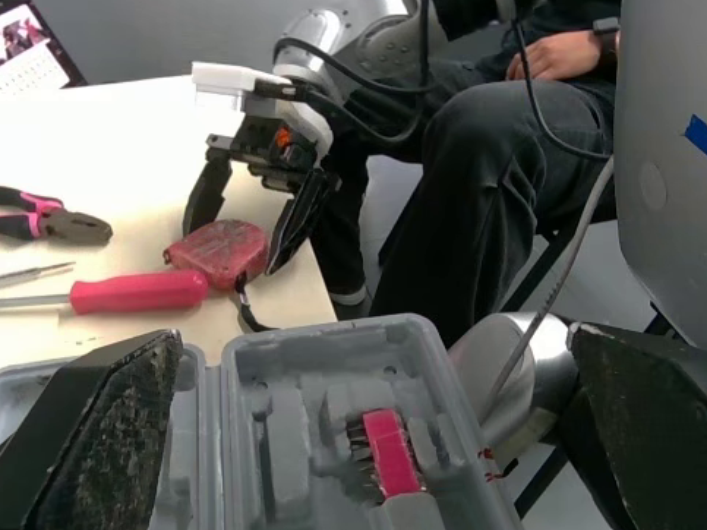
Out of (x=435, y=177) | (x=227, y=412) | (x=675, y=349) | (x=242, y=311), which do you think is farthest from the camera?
(x=435, y=177)

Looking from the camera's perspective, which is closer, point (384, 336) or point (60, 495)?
point (60, 495)

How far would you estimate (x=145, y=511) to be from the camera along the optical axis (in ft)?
0.264

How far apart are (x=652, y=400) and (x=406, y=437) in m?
0.192

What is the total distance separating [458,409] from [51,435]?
0.235 metres

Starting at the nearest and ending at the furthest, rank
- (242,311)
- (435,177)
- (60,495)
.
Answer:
(60,495)
(242,311)
(435,177)

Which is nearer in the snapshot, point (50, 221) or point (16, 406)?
point (16, 406)

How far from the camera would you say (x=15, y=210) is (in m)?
0.435

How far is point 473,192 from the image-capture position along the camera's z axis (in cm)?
74.4

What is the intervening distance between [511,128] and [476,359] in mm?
401

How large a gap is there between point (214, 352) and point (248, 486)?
0.098 m

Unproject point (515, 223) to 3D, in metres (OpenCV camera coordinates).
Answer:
(0.214, -0.054, 0.779)

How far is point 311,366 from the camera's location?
1.023 ft

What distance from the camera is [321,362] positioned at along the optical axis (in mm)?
313

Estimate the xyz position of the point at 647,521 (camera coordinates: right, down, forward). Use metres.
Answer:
(0.042, 0.037, 0.083)

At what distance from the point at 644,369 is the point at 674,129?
0.177 m

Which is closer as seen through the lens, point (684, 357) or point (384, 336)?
point (684, 357)

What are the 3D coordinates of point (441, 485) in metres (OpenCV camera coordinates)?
(0.039, 0.097, 0.253)

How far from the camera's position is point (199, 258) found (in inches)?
14.66

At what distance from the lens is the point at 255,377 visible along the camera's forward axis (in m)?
0.303

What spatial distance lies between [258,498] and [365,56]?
11.64 inches

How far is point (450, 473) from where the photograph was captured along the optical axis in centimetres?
25.4

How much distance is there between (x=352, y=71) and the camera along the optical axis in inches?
15.64
